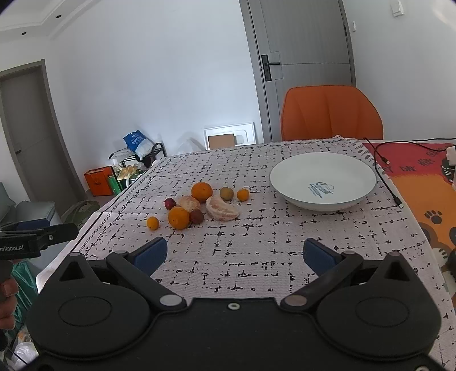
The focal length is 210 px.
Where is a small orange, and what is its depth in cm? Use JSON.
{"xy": [178, 215], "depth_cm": 36.1}
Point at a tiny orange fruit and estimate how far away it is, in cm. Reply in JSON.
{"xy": [152, 223], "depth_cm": 37.8}
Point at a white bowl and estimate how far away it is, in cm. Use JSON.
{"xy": [315, 181], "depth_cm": 42.3}
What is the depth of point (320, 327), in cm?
4.3
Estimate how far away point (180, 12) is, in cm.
138.8
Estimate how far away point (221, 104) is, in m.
1.813
